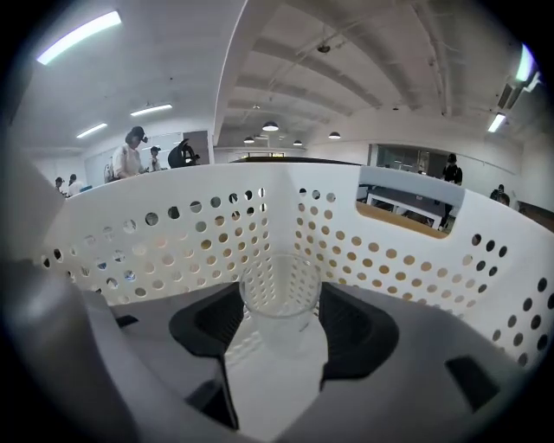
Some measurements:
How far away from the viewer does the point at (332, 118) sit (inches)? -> The point at (332, 118) sits about 224.7 inches away.
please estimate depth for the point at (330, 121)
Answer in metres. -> It's about 5.879 metres away.
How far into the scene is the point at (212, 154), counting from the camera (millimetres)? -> It's 4448 millimetres away.
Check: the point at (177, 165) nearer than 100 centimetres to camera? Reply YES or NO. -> YES
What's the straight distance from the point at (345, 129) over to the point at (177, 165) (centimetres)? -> Best guess: 753.0 centimetres.
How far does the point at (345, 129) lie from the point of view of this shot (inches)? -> It's roughly 214.5 inches from the lens.
